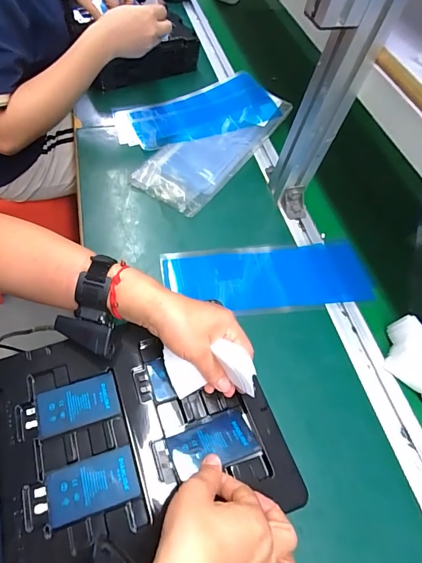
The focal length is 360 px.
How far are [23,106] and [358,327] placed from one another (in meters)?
0.56

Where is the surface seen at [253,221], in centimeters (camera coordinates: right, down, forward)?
(5.9, -9.3, 54.4)

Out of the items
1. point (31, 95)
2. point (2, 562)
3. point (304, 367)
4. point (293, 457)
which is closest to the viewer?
point (2, 562)

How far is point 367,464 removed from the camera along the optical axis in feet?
1.31

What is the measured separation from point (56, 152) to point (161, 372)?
21.40 inches

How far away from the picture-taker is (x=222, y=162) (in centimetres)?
57.1

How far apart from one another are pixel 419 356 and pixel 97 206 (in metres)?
0.44

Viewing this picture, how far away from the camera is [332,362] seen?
0.45 m

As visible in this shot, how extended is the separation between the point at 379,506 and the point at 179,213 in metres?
0.39

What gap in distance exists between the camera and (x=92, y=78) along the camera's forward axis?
1.768ft

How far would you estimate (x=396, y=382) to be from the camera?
1.500ft

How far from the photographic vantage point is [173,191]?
51.6cm

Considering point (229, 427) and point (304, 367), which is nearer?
point (229, 427)

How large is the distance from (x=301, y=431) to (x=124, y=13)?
0.59m

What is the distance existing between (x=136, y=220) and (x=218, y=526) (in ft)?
1.19

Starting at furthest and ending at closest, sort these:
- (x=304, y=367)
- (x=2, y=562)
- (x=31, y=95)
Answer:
(x=31, y=95), (x=304, y=367), (x=2, y=562)

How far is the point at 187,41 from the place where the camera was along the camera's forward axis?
2.120 ft

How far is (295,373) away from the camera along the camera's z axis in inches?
16.95

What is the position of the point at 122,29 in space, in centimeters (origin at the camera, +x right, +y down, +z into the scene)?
(-13.2, -38.2, 49.3)

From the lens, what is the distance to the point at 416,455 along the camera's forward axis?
427mm

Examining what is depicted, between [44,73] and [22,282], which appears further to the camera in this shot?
[44,73]

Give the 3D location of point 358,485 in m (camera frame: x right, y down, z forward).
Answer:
(0.134, 0.188, 0.389)
